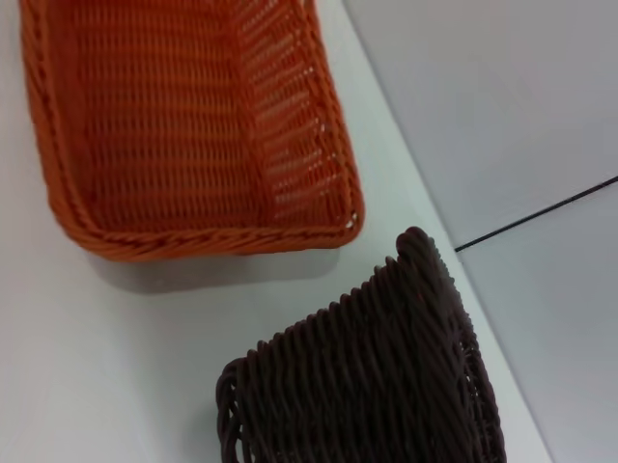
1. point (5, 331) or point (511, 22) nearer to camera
Point (5, 331)
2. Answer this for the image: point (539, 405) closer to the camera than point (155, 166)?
No
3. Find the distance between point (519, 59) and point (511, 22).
Approx. 3.0 cm
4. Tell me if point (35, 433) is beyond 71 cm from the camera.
No
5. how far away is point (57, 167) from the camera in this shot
Approx. 31.2 cm
